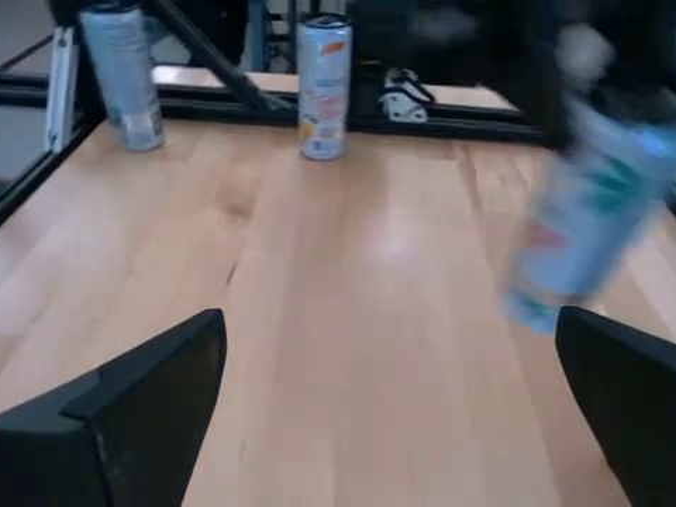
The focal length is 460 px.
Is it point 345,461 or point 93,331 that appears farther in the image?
point 93,331

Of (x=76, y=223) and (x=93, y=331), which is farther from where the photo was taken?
(x=76, y=223)

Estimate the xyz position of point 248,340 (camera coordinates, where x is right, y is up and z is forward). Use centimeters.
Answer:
(-6.9, -6.7, 35.8)

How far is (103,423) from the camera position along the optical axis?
2.44 inches

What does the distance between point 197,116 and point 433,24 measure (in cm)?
47.2

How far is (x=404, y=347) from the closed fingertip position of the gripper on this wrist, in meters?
0.26

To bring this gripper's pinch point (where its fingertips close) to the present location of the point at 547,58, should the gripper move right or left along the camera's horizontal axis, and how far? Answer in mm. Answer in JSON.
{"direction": "right", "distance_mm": 83}

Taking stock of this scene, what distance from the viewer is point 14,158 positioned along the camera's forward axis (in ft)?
1.76

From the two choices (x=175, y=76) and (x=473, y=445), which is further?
(x=175, y=76)

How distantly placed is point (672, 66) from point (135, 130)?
51.6cm

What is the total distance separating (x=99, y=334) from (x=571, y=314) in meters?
0.35

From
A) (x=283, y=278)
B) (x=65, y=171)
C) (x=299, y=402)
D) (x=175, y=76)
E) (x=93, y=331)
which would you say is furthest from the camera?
(x=175, y=76)

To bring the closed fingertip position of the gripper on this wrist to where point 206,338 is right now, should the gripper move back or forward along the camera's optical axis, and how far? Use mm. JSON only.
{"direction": "back", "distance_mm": 17}

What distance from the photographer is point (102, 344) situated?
1.143ft

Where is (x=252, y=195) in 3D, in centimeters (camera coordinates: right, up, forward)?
(-9.3, 6.4, 50.3)

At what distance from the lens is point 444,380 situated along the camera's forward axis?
0.34 meters

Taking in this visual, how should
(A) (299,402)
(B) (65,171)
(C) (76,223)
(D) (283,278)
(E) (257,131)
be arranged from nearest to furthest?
1. (A) (299,402)
2. (D) (283,278)
3. (C) (76,223)
4. (B) (65,171)
5. (E) (257,131)

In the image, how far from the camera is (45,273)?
15.74 inches

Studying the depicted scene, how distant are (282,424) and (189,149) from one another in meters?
0.39

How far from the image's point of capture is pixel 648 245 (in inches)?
18.68

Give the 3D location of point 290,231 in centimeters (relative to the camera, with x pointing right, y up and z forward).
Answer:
(-4.7, 2.2, 46.0)

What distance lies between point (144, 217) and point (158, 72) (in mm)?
360

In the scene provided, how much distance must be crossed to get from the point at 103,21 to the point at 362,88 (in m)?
0.30

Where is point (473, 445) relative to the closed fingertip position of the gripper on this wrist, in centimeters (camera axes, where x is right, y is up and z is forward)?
(7.7, -10.9, 19.3)

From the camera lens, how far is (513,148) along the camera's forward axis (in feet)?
2.03

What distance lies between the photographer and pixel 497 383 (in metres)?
0.34

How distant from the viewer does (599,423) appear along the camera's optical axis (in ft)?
0.30
